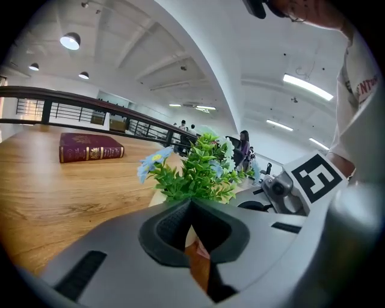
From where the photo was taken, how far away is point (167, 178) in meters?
0.11

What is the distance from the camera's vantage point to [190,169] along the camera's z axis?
118 millimetres

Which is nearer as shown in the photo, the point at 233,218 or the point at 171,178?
the point at 233,218

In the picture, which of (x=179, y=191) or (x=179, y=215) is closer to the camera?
(x=179, y=215)

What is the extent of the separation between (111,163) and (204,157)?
0.974 ft

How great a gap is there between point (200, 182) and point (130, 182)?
7.61 inches

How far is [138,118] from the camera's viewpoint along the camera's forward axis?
2.384 feet

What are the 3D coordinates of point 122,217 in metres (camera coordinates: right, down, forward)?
(-0.057, 0.053, 0.056)

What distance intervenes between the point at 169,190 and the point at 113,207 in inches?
4.71

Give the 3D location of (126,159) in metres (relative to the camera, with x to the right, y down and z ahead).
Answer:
(-0.244, 0.019, 0.308)

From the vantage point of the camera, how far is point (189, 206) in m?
0.09

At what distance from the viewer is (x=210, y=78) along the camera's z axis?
1.35 meters

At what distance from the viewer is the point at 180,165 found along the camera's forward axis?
0.50 meters

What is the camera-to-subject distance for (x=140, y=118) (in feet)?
2.45

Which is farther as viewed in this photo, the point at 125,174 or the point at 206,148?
the point at 125,174

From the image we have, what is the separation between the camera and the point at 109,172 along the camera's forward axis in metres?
0.20

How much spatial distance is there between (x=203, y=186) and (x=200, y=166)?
27 mm
